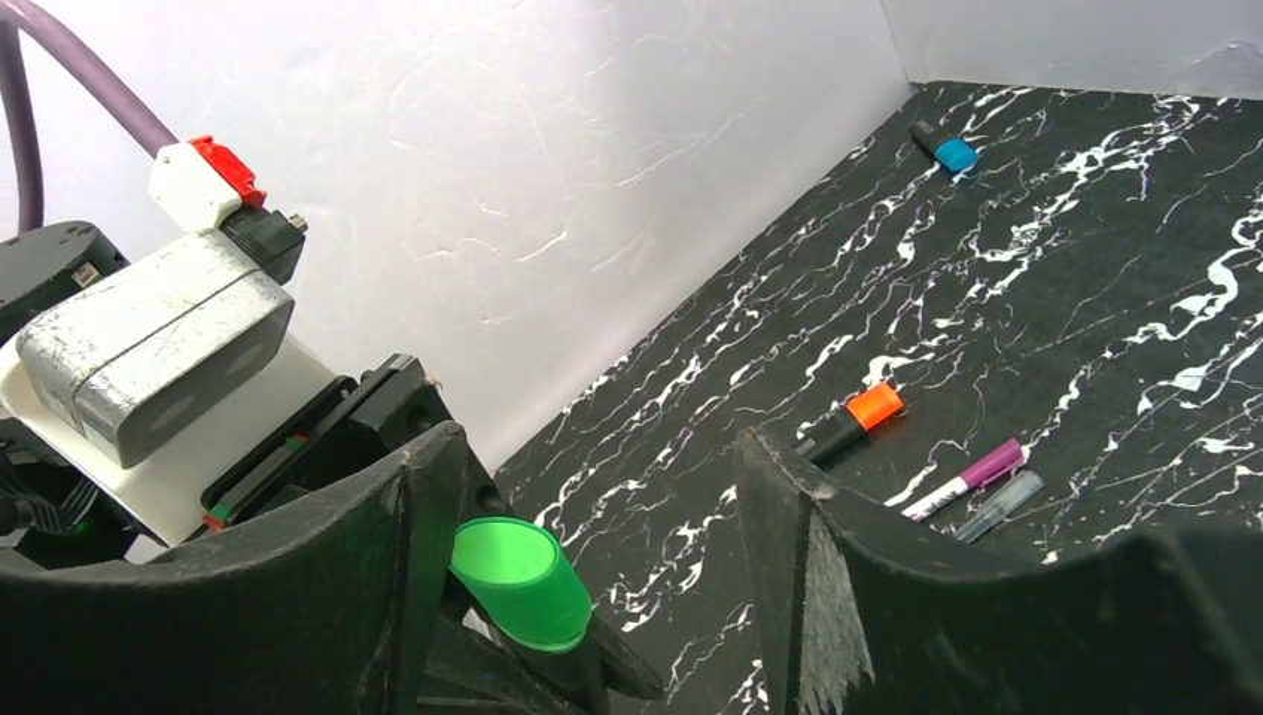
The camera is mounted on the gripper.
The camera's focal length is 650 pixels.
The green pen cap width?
2.2 cm.

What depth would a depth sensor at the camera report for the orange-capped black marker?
48.1 cm.

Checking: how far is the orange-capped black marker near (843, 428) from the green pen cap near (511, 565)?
39.0 cm.

